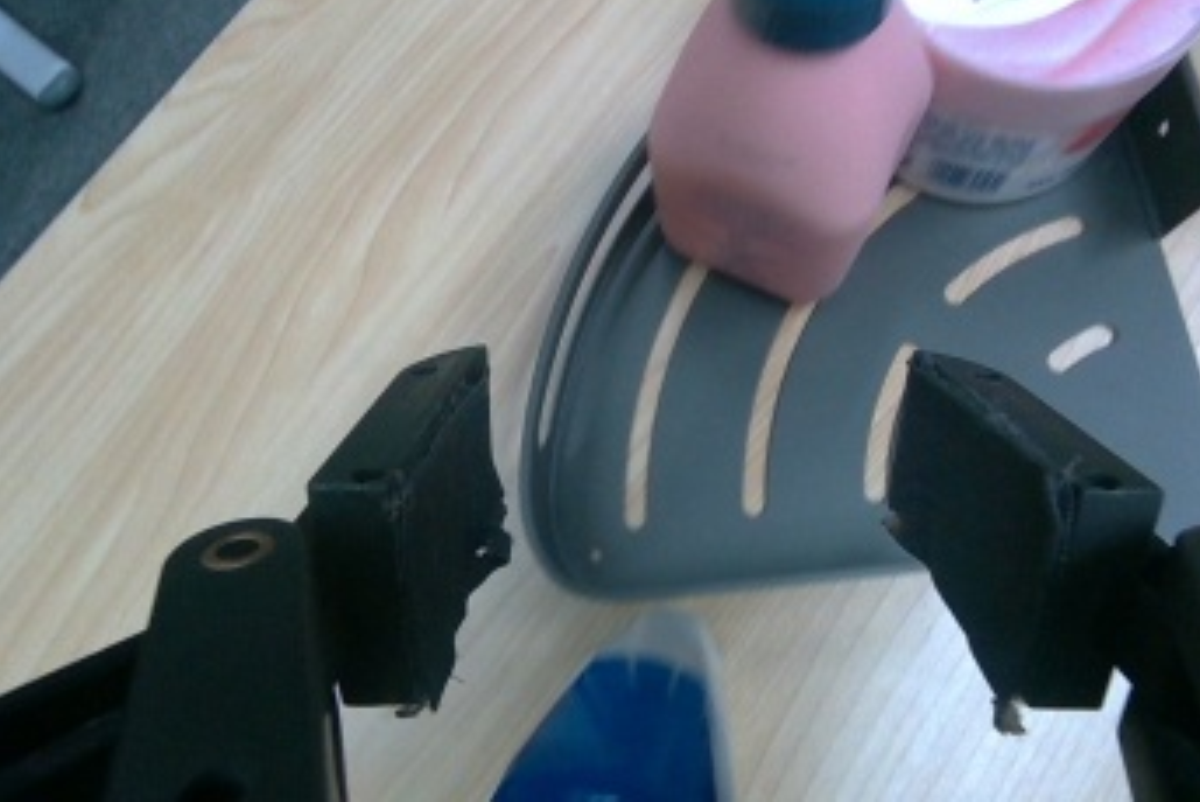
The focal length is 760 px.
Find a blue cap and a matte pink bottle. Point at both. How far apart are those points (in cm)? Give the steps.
Blue cap: pixel (809, 5), depth ≈ 15.8 cm
Matte pink bottle: pixel (792, 103), depth ≈ 18.0 cm
Difference in the image plane ≈ 1.3 cm
Depth difference = 18.0 - 15.8 = 2.2 cm
Straight-line distance = √(difference in the image plane² + depth difference²) = √(1.3² + 2.2²) = 2.6 cm
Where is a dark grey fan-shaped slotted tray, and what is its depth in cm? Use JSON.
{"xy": [680, 548], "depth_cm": 25.4}
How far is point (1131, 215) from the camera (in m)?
0.265
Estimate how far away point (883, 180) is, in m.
0.203
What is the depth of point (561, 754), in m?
0.100
